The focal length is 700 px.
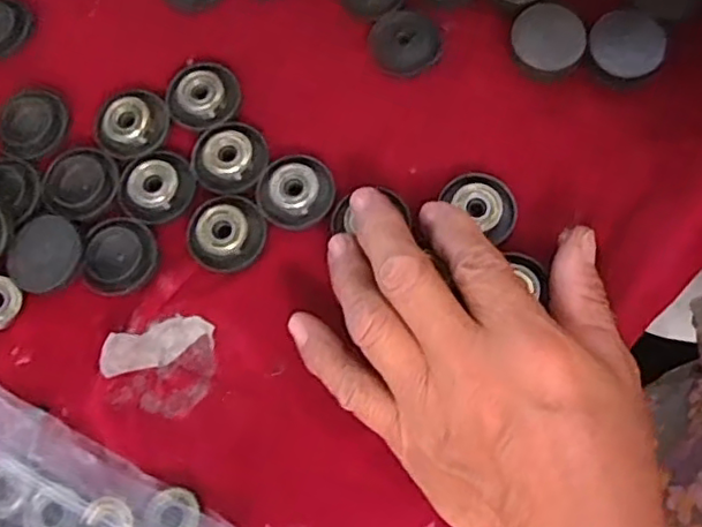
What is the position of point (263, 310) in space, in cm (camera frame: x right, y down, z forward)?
(-3.6, 2.0, 30.4)

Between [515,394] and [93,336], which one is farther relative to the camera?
[93,336]

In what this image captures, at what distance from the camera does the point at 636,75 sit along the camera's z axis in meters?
0.295

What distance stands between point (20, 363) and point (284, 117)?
0.153 meters

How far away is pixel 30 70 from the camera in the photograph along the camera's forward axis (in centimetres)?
34.7

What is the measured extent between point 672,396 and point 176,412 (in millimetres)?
261

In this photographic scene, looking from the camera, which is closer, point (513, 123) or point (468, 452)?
point (468, 452)

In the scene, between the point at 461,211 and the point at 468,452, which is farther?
the point at 461,211

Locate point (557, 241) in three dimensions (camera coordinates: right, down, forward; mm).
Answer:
(88, -9, 289)

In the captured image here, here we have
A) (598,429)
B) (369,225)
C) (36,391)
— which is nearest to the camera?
(598,429)

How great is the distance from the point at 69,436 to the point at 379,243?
0.147 meters

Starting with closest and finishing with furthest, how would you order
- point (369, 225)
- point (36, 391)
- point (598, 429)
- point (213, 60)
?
point (598, 429)
point (369, 225)
point (36, 391)
point (213, 60)

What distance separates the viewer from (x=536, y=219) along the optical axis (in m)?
0.293

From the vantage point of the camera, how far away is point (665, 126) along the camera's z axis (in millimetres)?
291

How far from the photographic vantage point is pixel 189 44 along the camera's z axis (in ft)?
1.122

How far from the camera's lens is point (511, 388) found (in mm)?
235

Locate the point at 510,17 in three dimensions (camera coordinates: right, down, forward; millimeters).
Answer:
(73, -112, 311)

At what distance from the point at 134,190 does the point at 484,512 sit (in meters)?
0.194

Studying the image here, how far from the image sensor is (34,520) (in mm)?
281

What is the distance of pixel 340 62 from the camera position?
0.326 metres

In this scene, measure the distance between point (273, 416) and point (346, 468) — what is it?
1.42 inches

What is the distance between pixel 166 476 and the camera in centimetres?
28.7

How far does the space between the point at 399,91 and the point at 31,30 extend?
0.600ft
